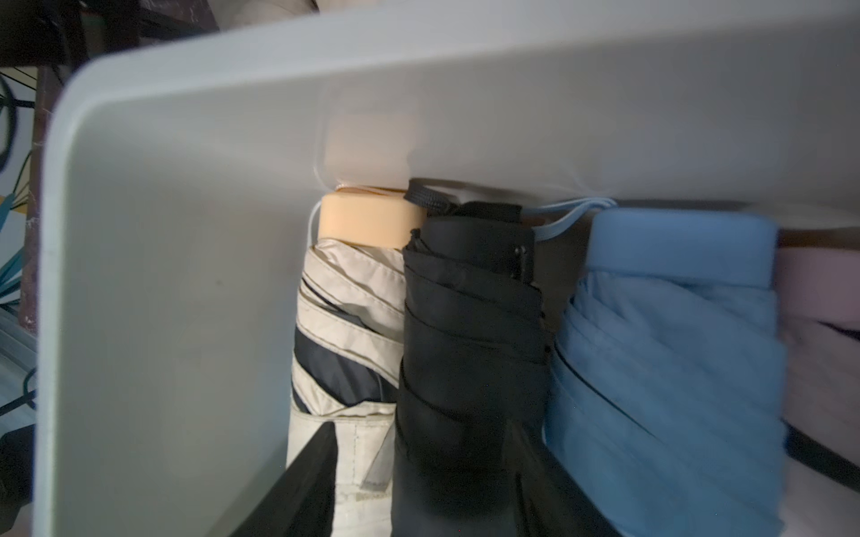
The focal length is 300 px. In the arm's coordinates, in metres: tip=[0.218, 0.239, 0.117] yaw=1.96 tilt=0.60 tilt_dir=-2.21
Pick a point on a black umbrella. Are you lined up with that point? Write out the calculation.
Black umbrella: at (469, 326)
Where the gripper would land, going straight down: (431, 426)
Offset right in the picture: about 0.013 m
Offset up in the picture: about 0.031 m
Picture right, in the arm's axes = (cos(yaw), sin(yaw)) = (cos(1.96), sin(1.96)) = (-0.379, 0.925)
Picture up, in the arm's axes = (-sin(yaw), cos(yaw)) = (-0.925, -0.379)
Move = offset right * picture right + offset up * picture up = 0.013 * (-0.379, 0.925) + 0.031 * (-0.925, -0.379) = (-0.034, 0.000) m
Target = tip + move = (0.218, 0.239) + (-0.034, 0.000) = (0.184, 0.239) m
Length of the move = sqrt((-0.034)^2 + 0.000^2) = 0.034 m
Lined up (within 0.02 m)? 0.034 >= 0.02, so no
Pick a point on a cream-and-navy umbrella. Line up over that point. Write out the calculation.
Cream-and-navy umbrella: at (344, 334)
Where the gripper would land, going straight down: (431, 426)
Offset right in the picture: about -0.044 m
Offset up in the picture: about 0.024 m
Picture right, in the arm's axes = (cos(yaw), sin(yaw)) = (cos(1.96), sin(1.96)) = (-0.379, 0.925)
Picture up, in the arm's axes = (-sin(yaw), cos(yaw)) = (-0.925, -0.379)
Move = offset right * picture right + offset up * picture up = -0.044 * (-0.379, 0.925) + 0.024 * (-0.925, -0.379) = (-0.006, -0.050) m
Target = tip + move = (0.218, 0.239) + (-0.006, -0.050) = (0.212, 0.189) m
Length of the move = sqrt((-0.006)^2 + (-0.050)^2) = 0.050 m
Lined up already (within 0.02 m)? 0.050 >= 0.02, so no
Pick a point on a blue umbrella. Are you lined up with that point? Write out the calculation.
Blue umbrella: at (665, 348)
Where the gripper would land, going straight down: (431, 426)
Offset right in the picture: about 0.074 m
Offset up in the picture: about 0.026 m
Picture right, in the arm's axes = (cos(yaw), sin(yaw)) = (cos(1.96), sin(1.96)) = (-0.379, 0.925)
Picture up, in the arm's axes = (-sin(yaw), cos(yaw)) = (-0.925, -0.379)
Move = offset right * picture right + offset up * picture up = 0.074 * (-0.379, 0.925) + 0.026 * (-0.925, -0.379) = (-0.052, 0.059) m
Target = tip + move = (0.218, 0.239) + (-0.052, 0.059) = (0.166, 0.298) m
Length of the move = sqrt((-0.052)^2 + 0.059^2) = 0.079 m
Lined up (within 0.02 m)? 0.079 >= 0.02, so no
